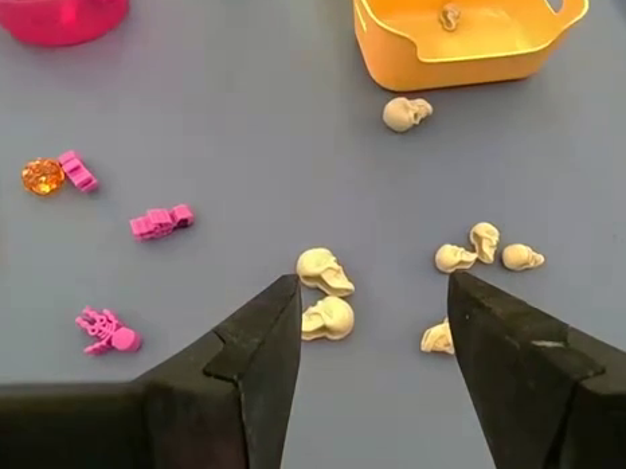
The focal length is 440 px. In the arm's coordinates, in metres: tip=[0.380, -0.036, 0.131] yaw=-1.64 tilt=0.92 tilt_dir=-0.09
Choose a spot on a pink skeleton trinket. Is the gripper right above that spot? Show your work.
Pink skeleton trinket: pixel (105, 327)
Spot straight below the gripper: (344, 399)
Offset right in the image ≈ -0.123 m
Offset up in the image ≈ 0.032 m
Image right, in the arm's axes = (cos(yaw), sin(yaw)) = (cos(-1.64), sin(-1.64)) = (-0.069, -0.998)
Image up, in the arm's axes = (-sin(yaw), cos(yaw)) = (0.998, -0.069)
Move = offset right × image right + offset up × image up = -0.123 × (-0.069, -0.998) + 0.032 × (0.998, -0.069) = (0.040, 0.121) m
Target = tip + move = (0.380, -0.036) + (0.040, 0.121) = (0.420, 0.085) m
Distance to move = √(0.040² + 0.121²) = 0.127 m
Lined up (within 0.02 m)? 0.127 ≥ 0.02, so no
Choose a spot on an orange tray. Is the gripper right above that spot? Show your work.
Orange tray: pixel (508, 34)
Spot straight below the gripper: (344, 399)
Offset right in the image ≈ 0.140 m
Offset up in the image ≈ 0.282 m
Image right, in the arm's axes = (cos(yaw), sin(yaw)) = (cos(-1.64), sin(-1.64)) = (-0.069, -0.998)
Image up, in the arm's axes = (-sin(yaw), cos(yaw)) = (0.998, -0.069)
Move = offset right × image right + offset up × image up = 0.140 × (-0.069, -0.998) + 0.282 × (0.998, -0.069) = (0.272, -0.159) m
Target = tip + move = (0.380, -0.036) + (0.272, -0.159) = (0.652, -0.195) m
Distance to move = √(0.272² + (-0.159)²) = 0.315 m
Lined up (within 0.02 m)? 0.315 ≥ 0.02, so no
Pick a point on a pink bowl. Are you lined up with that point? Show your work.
Pink bowl: pixel (51, 14)
Spot straight below the gripper: (344, 399)
Offset right in the image ≈ -0.208 m
Offset up in the image ≈ 0.248 m
Image right, in the arm's axes = (cos(yaw), sin(yaw)) = (cos(-1.64), sin(-1.64)) = (-0.069, -0.998)
Image up, in the arm's axes = (-sin(yaw), cos(yaw)) = (0.998, -0.069)
Move = offset right × image right + offset up × image up = -0.208 × (-0.069, -0.998) + 0.248 × (0.998, -0.069) = (0.262, 0.190) m
Target = tip + move = (0.380, -0.036) + (0.262, 0.190) = (0.642, 0.154) m
Distance to move = √(0.262² + 0.190²) = 0.324 m
Lined up (within 0.02 m)? 0.324 ≥ 0.02, so no
